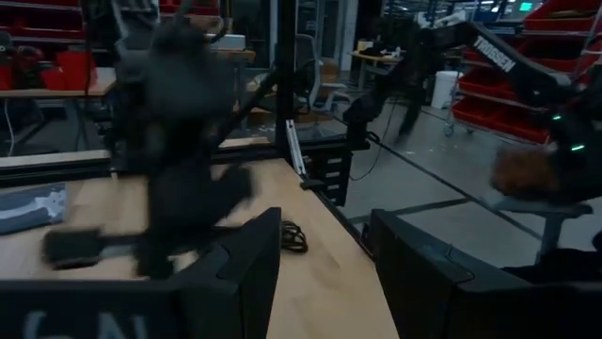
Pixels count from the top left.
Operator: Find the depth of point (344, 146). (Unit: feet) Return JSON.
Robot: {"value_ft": 3.1}
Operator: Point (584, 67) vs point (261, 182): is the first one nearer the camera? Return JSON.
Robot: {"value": false}
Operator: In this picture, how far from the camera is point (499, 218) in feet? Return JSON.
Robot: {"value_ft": 7.7}
